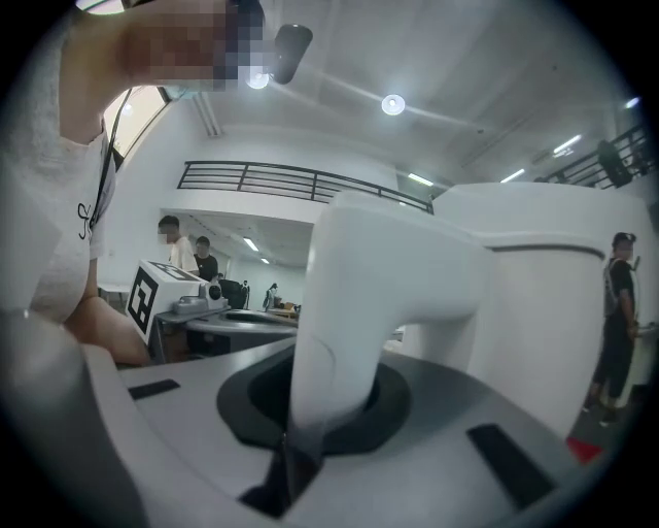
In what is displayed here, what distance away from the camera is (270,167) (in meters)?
2.924

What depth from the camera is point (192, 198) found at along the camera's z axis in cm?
248.0

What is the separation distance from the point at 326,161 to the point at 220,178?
95.04 inches

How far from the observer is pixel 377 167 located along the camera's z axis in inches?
142.18

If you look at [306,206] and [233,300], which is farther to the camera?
[306,206]

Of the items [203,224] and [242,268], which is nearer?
[203,224]

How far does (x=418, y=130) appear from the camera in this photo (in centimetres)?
310.3

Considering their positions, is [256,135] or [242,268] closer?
[256,135]

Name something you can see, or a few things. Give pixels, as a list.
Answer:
- white handle [381,300]

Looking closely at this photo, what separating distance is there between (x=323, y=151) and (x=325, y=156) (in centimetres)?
17.4

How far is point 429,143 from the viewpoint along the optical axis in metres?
3.399

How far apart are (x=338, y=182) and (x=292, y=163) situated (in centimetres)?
110.5

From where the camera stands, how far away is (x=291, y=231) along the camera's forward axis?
3664 millimetres

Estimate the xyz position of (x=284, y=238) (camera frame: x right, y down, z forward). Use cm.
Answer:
(-103.1, -65.0, 415.9)

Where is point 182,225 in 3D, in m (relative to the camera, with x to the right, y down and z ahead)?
(-3.550, -0.947, 3.117)

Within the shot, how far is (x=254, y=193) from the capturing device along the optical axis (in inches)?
106.30

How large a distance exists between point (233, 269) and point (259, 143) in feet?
14.970

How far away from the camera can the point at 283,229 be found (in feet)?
11.754
